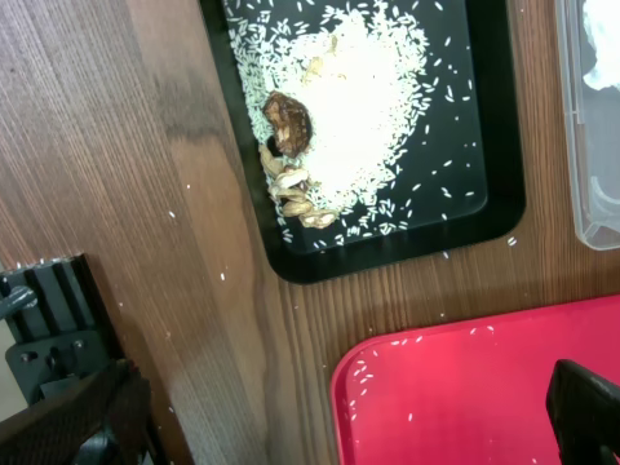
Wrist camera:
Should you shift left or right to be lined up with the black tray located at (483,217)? Right.
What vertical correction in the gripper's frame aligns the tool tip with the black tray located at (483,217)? Down 2.6 inches.
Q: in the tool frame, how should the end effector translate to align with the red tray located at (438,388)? Right 3.2 inches / down 8.7 inches.
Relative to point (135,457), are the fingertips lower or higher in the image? Higher.
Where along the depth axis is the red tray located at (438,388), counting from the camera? 14.9 inches.
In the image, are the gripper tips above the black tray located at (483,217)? No.
